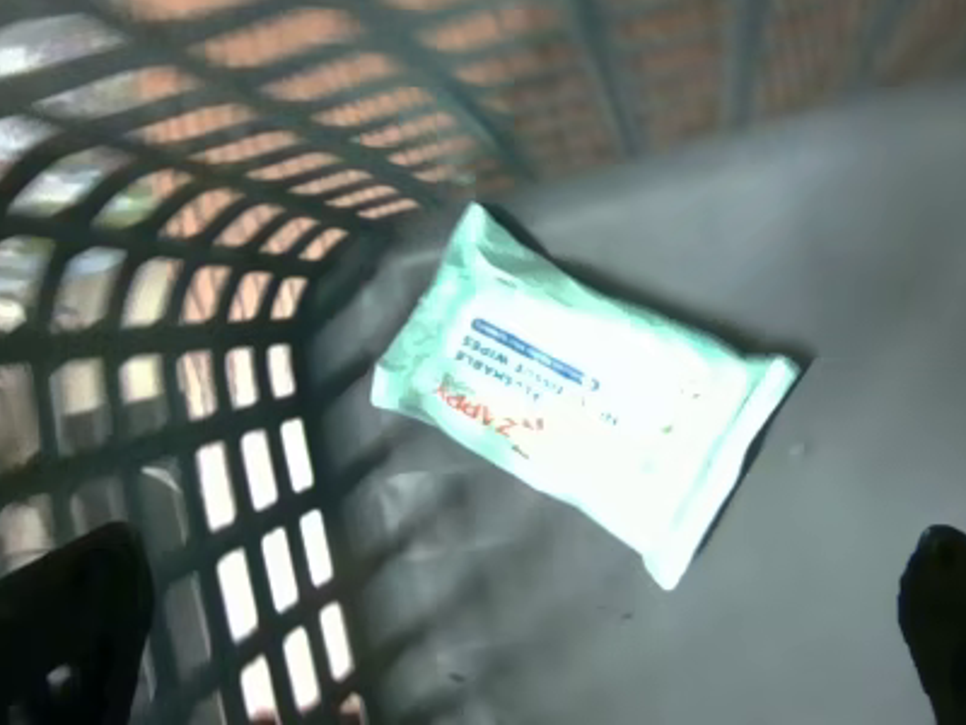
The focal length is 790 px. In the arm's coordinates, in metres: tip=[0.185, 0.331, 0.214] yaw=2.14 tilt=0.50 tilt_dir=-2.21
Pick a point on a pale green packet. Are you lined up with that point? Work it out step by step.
Pale green packet: at (602, 399)
Spot straight below the gripper: (616, 395)
Gap right in the image ≈ -0.005 m
Gap up in the image ≈ -0.002 m
Image right, in the arm's axes = (cos(yaw), sin(yaw)) = (cos(2.14), sin(2.14)) = (-0.539, 0.842)
Image up, in the arm's axes = (-sin(yaw), cos(yaw)) = (-0.842, -0.539)
Move = gap right × image right + gap up × image up = -0.005 × (-0.539, 0.842) + (-0.002) × (-0.842, -0.539) = (0.004, -0.003) m
New position = tip + move = (0.185, 0.331) + (0.004, -0.003) = (0.189, 0.328) m
Distance to move = √(0.004² + (-0.003)²) = 0.005 m
Lined up (within 0.02 m)? 0.005 < 0.02, so yes
